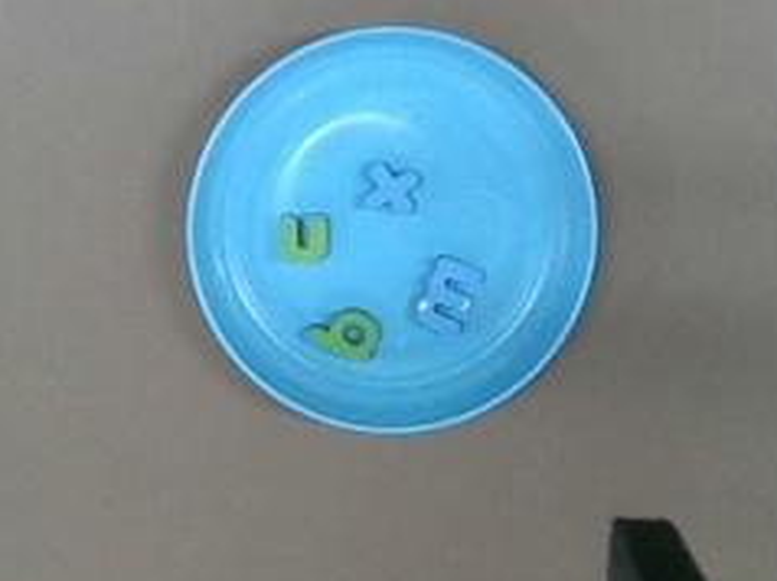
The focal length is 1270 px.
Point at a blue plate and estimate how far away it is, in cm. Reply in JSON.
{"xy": [393, 230], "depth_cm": 63.8}
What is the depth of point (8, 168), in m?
0.64
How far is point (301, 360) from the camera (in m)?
0.64
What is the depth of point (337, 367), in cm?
64.0
